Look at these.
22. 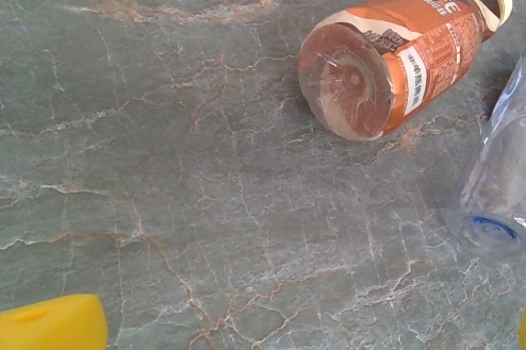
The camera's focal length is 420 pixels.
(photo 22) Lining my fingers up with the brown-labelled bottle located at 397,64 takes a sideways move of 0.034 meters right.
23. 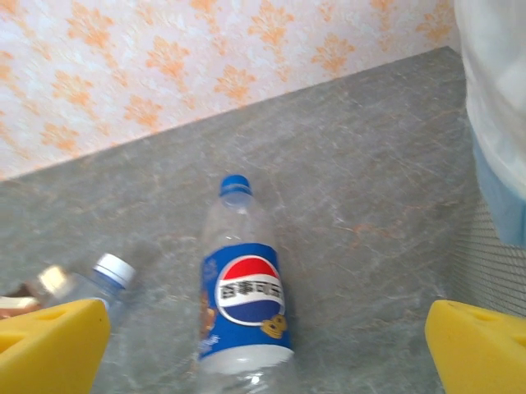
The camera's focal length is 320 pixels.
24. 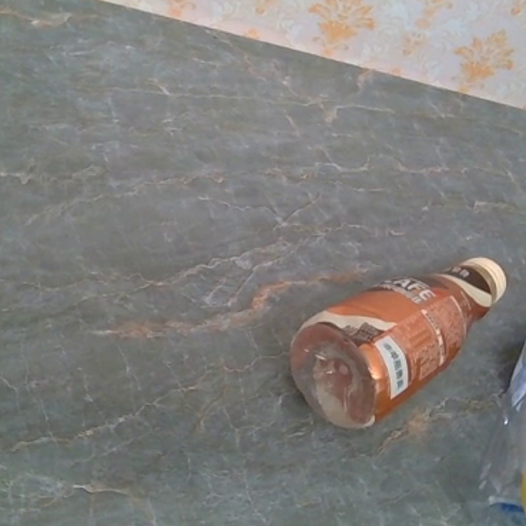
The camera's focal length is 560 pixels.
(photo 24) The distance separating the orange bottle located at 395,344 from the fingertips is 0.185 meters.
